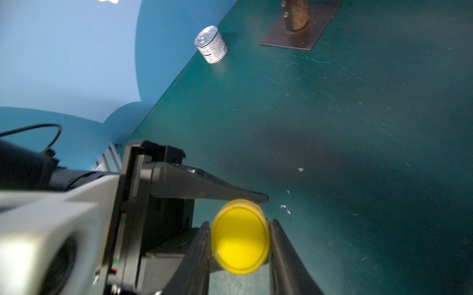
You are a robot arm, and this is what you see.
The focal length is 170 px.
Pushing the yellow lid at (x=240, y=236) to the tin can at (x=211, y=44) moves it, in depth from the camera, farther
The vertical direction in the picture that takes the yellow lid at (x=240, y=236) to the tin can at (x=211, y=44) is up.
